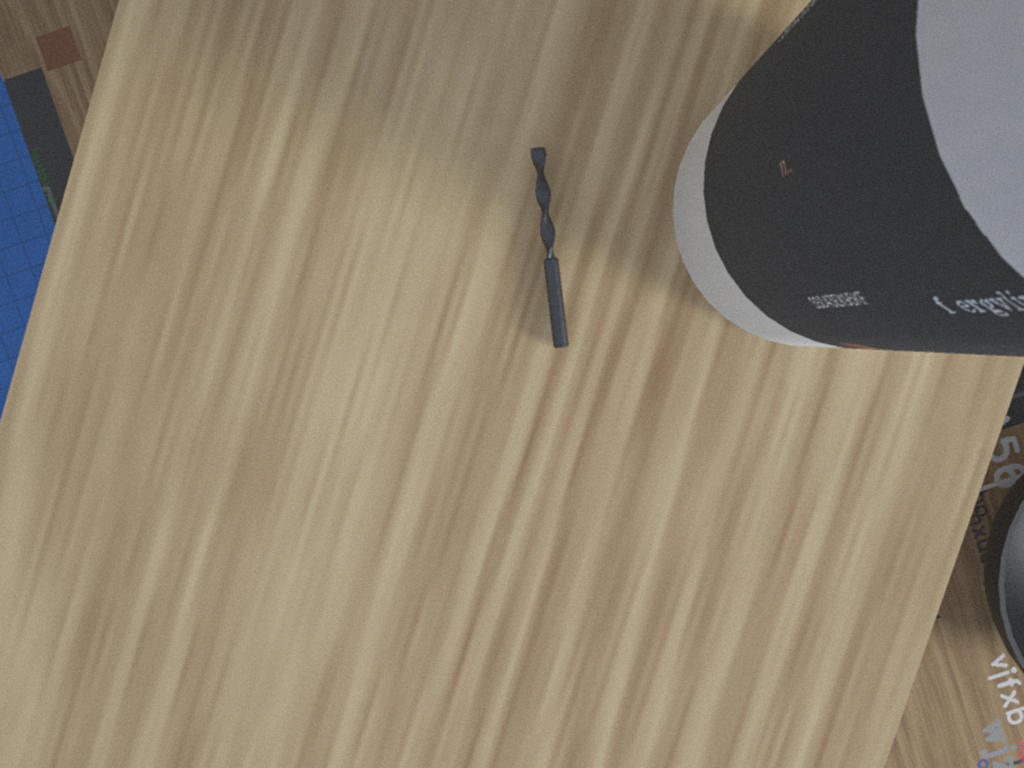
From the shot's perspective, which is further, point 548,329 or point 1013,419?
point 1013,419

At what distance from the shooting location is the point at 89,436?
0.25 m

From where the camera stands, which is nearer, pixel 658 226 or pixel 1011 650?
pixel 658 226

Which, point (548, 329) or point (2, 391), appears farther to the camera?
point (2, 391)

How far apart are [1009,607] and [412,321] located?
49.6cm

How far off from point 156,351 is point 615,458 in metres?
0.13

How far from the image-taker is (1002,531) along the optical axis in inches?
20.52

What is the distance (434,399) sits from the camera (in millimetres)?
251

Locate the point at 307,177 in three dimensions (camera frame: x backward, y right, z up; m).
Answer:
(-0.248, -0.056, 0.056)

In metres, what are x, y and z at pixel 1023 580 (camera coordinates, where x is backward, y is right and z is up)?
(-0.584, 0.329, -0.127)

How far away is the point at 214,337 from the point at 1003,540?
462 mm

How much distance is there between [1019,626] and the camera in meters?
0.57

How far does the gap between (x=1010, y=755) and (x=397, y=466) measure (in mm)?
545

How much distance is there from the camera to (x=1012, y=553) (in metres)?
0.58

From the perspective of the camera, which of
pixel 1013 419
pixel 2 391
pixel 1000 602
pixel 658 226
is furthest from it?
pixel 2 391

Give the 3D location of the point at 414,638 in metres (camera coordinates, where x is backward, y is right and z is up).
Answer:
(-0.255, -0.027, -0.072)

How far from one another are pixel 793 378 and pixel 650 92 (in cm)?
8.8

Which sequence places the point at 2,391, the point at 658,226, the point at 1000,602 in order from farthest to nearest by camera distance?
1. the point at 2,391
2. the point at 1000,602
3. the point at 658,226

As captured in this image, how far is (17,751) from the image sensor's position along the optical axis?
0.843 ft

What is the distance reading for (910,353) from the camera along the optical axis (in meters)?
0.25

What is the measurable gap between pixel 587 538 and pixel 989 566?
15.10 inches

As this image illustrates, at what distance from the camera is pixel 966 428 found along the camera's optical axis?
9.90 inches

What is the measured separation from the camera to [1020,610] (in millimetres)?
578
